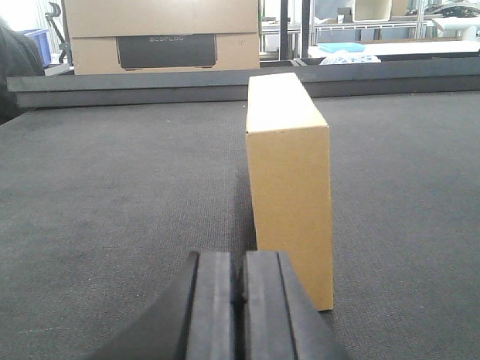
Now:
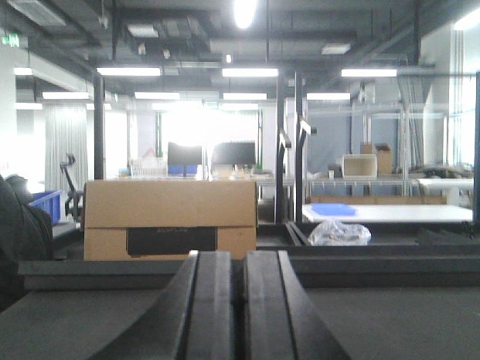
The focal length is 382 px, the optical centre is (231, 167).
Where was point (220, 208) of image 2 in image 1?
[219, 11]
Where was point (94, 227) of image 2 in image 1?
[80, 37]
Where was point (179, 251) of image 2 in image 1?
[177, 62]
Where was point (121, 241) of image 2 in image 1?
[112, 53]
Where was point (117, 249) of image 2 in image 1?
[108, 62]
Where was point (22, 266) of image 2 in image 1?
[12, 83]
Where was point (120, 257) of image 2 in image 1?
[113, 71]
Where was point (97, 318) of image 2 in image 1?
[96, 124]
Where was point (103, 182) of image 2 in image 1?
out of view
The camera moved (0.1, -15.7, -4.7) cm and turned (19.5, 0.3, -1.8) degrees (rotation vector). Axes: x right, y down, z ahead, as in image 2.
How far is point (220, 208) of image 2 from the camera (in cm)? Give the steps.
In image 1: (219, 11)
Lens distortion: small
Without the rotation = (219, 11) rotated by (-19.5, -0.3, 1.8) degrees = (221, 149)
Shift in y = 149 − 208 = -59 px
Pixels from centre = 149 − 167 = -18 px
Depth = (focal length × move down − pixels from centre × move ahead) ÷ shift = (382 × (-15.7) − (-18) × (-4.7)) ÷ (-59) = (-5997.4 − 84.6) ÷ (-59) = -6082 ÷ (-59) = 103.1 cm
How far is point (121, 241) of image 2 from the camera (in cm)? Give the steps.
In image 1: (112, 53)
Lens distortion: small
Without the rotation = (112, 53) rotated by (-19.5, -0.3, 1.8) degrees = (116, 183)
Shift in y = 183 − 241 = -58 px
Pixels from centre = 183 − 167 = 16 px
Depth = (focal length × move down − pixels from centre × move ahead) ÷ shift = (382 × (-15.7) − 16 × (-4.7)) ÷ (-58) = (-5997.4 − (-75.2)) ÷ (-58) = -5922.2 ÷ (-58) = 102.1 cm
